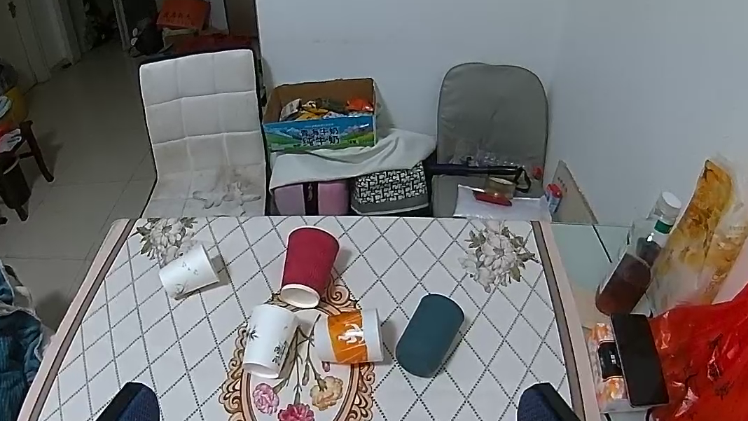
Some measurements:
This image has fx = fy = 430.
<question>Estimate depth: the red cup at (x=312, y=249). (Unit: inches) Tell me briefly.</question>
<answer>Relative to the camera, the red cup at (x=312, y=249) sits at a depth of 26.6 in.</answer>
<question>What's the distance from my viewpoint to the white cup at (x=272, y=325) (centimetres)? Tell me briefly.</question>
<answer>Relative to the camera, the white cup at (x=272, y=325) sits at a depth of 58.8 cm.</answer>
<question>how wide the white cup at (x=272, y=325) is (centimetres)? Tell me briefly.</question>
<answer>The width of the white cup at (x=272, y=325) is 6.3 cm.</answer>
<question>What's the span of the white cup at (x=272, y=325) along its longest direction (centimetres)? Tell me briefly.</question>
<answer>From one end to the other, the white cup at (x=272, y=325) is roughly 10.5 cm.</answer>
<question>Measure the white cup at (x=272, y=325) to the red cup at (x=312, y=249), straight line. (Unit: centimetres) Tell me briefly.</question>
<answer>From the white cup at (x=272, y=325) to the red cup at (x=312, y=249) it is 14.7 cm.</answer>
